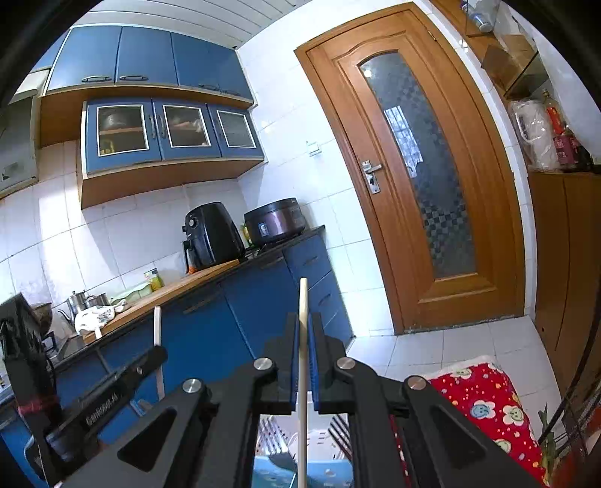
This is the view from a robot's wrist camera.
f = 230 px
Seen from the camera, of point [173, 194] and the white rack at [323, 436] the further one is point [173, 194].
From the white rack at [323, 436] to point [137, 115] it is 128.0 cm.
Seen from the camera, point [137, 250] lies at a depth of 92.9 cm.
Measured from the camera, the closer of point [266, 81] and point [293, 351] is point [293, 351].
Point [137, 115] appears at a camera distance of 68.7 cm.
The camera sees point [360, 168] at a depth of 112.9 cm.
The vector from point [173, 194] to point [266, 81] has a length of 96.6 cm.
